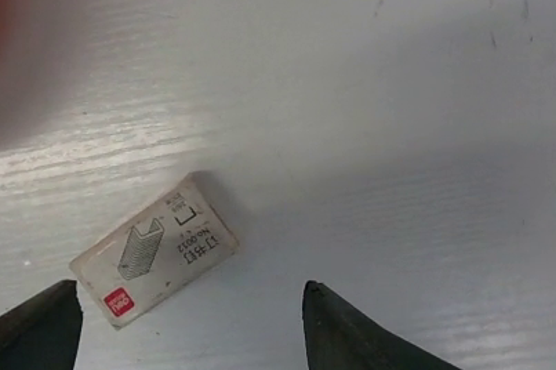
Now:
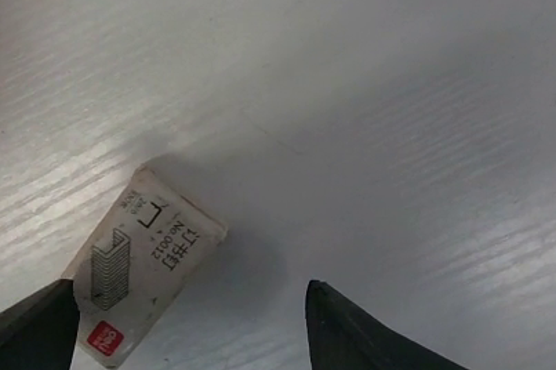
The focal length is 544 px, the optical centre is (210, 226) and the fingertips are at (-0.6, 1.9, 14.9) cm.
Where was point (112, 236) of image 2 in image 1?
[150, 224]
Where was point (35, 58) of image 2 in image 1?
[129, 64]
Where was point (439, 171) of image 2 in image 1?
[419, 249]
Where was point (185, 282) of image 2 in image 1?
[197, 276]
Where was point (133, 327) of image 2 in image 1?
[143, 300]
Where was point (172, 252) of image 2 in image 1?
[193, 250]
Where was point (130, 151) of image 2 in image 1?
[183, 159]
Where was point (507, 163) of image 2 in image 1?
[473, 259]
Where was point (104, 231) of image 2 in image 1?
[145, 217]
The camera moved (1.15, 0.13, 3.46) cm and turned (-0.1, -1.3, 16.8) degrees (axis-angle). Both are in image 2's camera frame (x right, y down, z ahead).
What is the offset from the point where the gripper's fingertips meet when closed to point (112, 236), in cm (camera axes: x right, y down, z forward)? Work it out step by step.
Same point in image 1: (150, 224)
Lens distortion: small
Corrected for the turn = (150, 224) rotated by (0.1, 1.3, -16.8) degrees = (164, 239)
Disparity in x = 164 − 112 = 52 px
Pixels from centre = 164 − 210 = -46 px
Depth = (focal length × move right − pixels from centre × move ahead) ÷ disparity = (544 × 1.15 − (-46) × 3.46) ÷ 52 = (625.6 − (-159.16)) ÷ 52 = 784.76 ÷ 52 = 15.1 cm
Right of the camera = (x − centre x) × depth ÷ focal length = (112 − 210) × 15.1 ÷ 544 = -2.7 cm
Down from the camera = (y − centre y) × depth ÷ focal length = (236 − 226) × 15.1 ÷ 544 = 0.3 cm
Offset = (right, down, depth) − fingertips = (-2.7, 0.3, 15.1) − (-0.6, 1.9, 14.9) = (-2.1, -1.6, 0.2) cm
Would the fingertips close on that exact spot? maybe
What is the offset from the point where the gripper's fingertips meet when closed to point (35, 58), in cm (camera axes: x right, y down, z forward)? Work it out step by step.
Same point in image 1: (129, 64)
Lens distortion: small
Corrected for the turn = (129, 64) rotated by (0.1, 1.3, -16.8) degrees = (98, 92)
Disparity in x = 98 − 35 = 63 px
Pixels from centre = 98 − 210 = -112 px
Depth = (focal length × move right − pixels from centre × move ahead) ÷ disparity = (544 × 1.15 − (-112) × 3.46) ÷ 63 = (625.6 − (-387.52)) ÷ 63 = 1013.12 ÷ 63 = 16.1 cm
Right of the camera = (x − centre x) × depth ÷ focal length = (35 − 210) × 16.1 ÷ 544 = -5.2 cm
Down from the camera = (y − centre y) × depth ÷ focal length = (58 − 226) × 16.1 ÷ 544 = -5.0 cm
Offset = (right, down, depth) − fingertips = (-5.2, -5.0, 16.1) − (-0.6, 1.9, 14.9) = (-4.6, -6.9, 1.2) cm
Would the fingertips close on that exact spot? no
